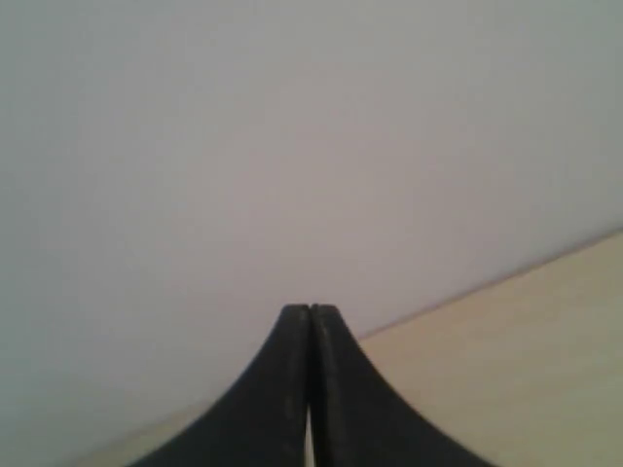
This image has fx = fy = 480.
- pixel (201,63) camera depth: 28.8 cm.
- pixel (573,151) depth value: 31.8 cm.
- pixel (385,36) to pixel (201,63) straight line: 11.0 cm.
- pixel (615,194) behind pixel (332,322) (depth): 24.6 cm.
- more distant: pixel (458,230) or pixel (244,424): Pixel (458,230).
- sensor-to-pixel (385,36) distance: 27.1 cm.
